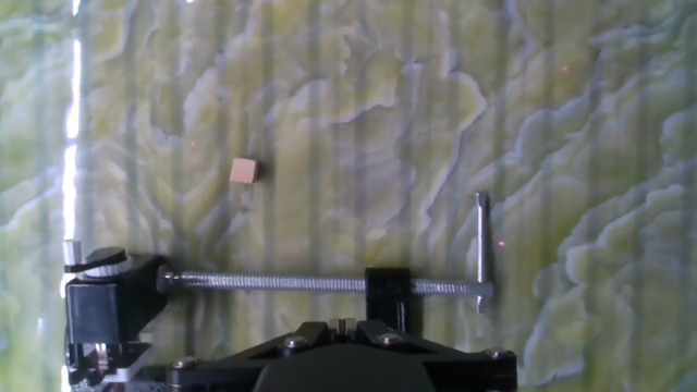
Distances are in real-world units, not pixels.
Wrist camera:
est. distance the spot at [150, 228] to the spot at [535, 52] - 349 millimetres
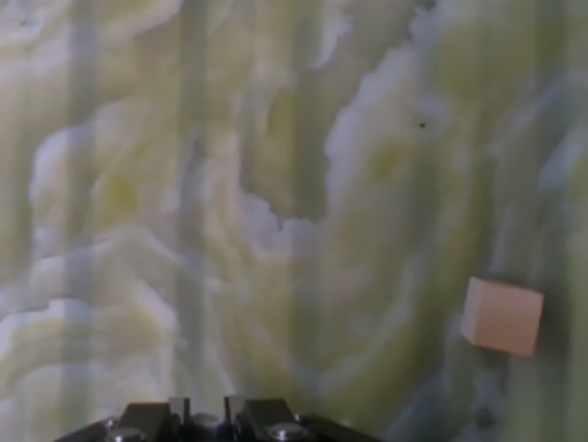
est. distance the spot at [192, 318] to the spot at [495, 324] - 94 millimetres
